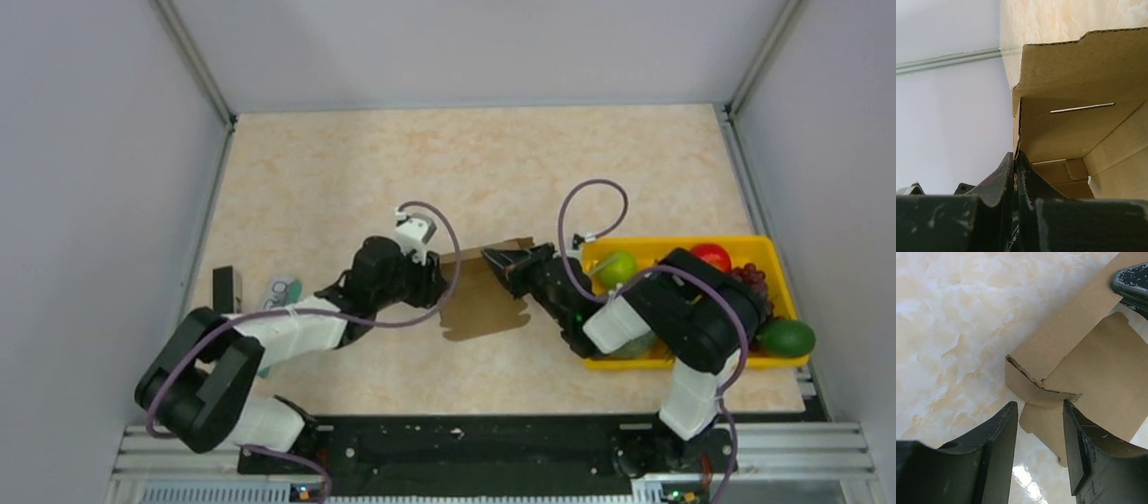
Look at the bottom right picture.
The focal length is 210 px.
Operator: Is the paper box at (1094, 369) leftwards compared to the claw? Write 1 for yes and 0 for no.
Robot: 0
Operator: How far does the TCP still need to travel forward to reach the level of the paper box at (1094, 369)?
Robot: 6.8 centimetres
